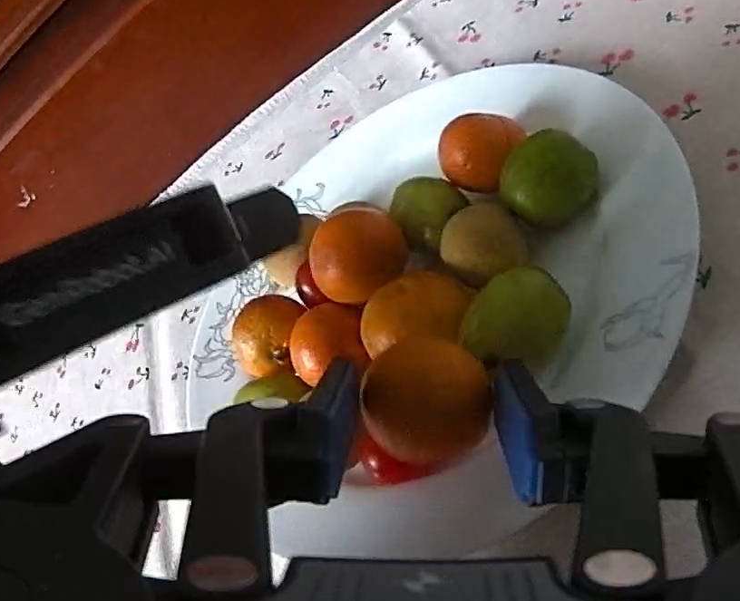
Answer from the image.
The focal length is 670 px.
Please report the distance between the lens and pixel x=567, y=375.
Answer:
Around 18.3 centimeters
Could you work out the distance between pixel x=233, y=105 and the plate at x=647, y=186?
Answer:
Around 27.1 centimeters
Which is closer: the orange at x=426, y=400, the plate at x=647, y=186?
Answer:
The orange
